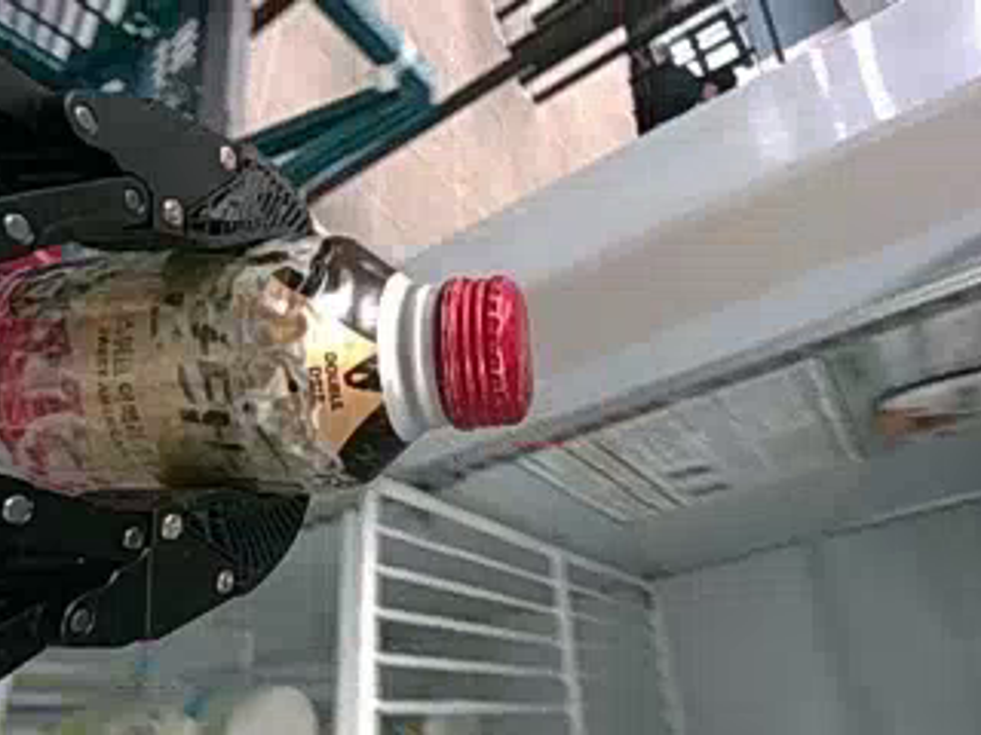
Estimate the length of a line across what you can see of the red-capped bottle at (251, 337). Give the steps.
True size ≈ 4.9 cm
Edge pixels: (251, 252), (251, 485)
Size in pixels = 485 − 252 = 233 px
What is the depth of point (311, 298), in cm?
12.8
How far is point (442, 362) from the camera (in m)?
0.132
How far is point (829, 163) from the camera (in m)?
0.191
